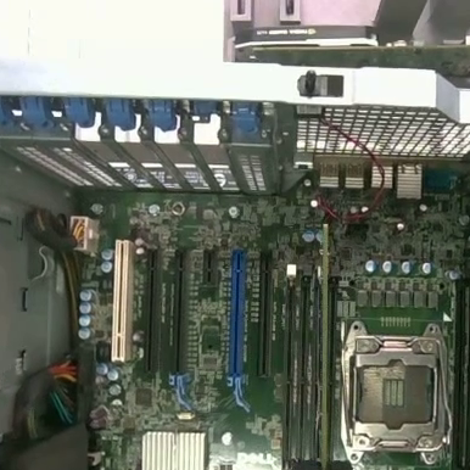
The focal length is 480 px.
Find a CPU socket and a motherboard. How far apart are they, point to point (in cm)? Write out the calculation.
CPU socket: pixel (393, 396), depth ≈ 34.8 cm
Motherboard: pixel (240, 315), depth ≈ 34.3 cm
Gap across the image ≈ 12.5 cm
Depth gap = 34.8 - 34.3 = 0.5 cm
Total distance = √(gap across the image² + depth gap²) = √(12.5² + 0.5²) = 12.5 cm
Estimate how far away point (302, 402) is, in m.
0.347
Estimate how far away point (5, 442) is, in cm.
26.4
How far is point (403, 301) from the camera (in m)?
0.348
